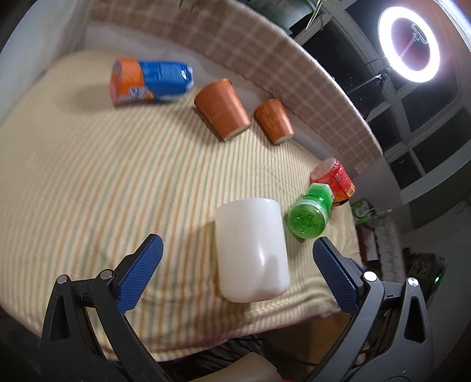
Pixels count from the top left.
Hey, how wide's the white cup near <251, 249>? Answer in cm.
7 centimetres

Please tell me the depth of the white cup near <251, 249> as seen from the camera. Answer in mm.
149 millimetres

